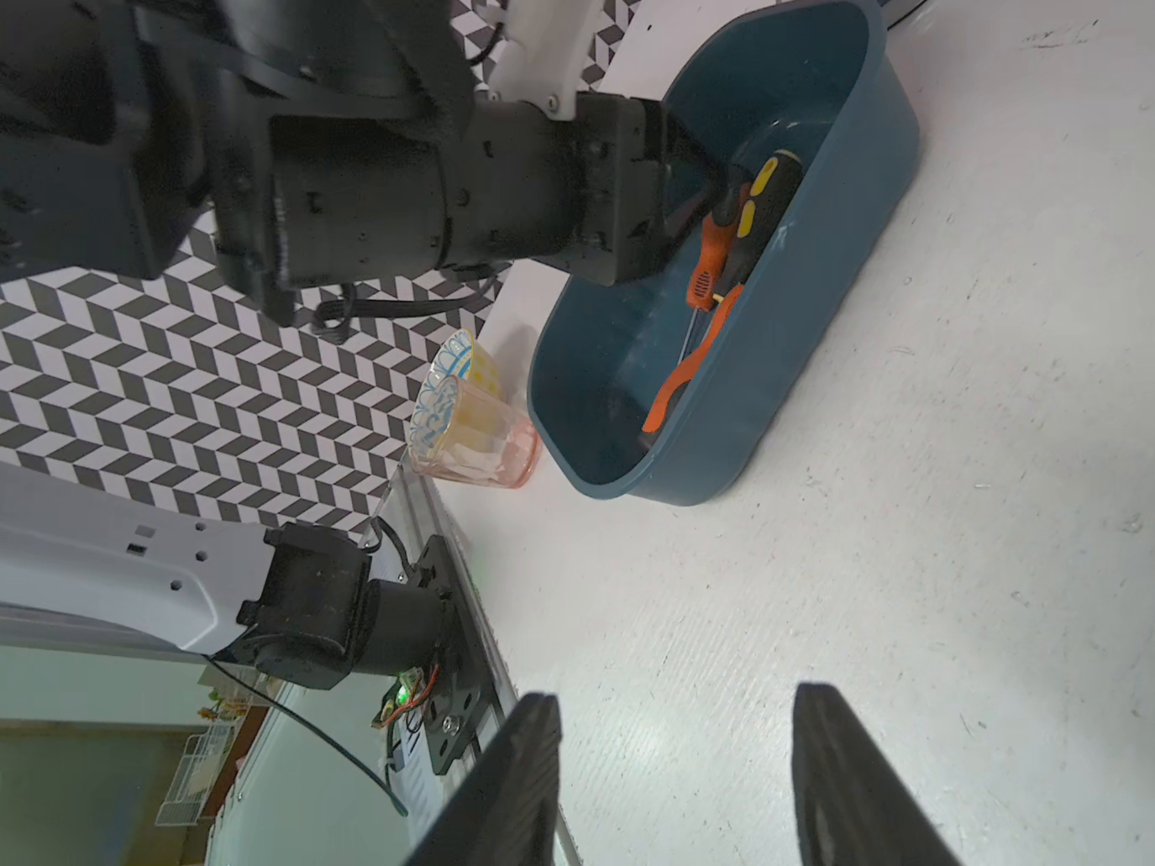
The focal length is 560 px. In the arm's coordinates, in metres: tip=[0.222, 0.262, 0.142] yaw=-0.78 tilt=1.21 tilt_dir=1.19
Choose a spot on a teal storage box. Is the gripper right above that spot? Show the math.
Teal storage box: at (791, 80)
Going straight down, the gripper lands at: (966, 745)
Gap right in the image ≈ 0.006 m (measured in the arm's xy plane; from this camera angle, the point appears left of the landing spot)
Gap up in the image ≈ 0.297 m
Image right, in the arm's axes = (cos(yaw), sin(yaw)) = (cos(-0.78), sin(-0.78)) = (0.711, -0.703)
Image up, in the arm's axes = (-sin(yaw), cos(yaw)) = (0.703, 0.711)
Move = gap right × image right + gap up × image up = 0.006 × (0.711, -0.703) + 0.297 × (0.703, 0.711) = (0.213, 0.207) m
New position = tip + move = (0.222, 0.262) + (0.213, 0.207) = (0.435, 0.469) m
Distance to move = √(0.213² + 0.207²) = 0.297 m
Lined up (within 0.02 m)? 0.297 ≥ 0.02, so no
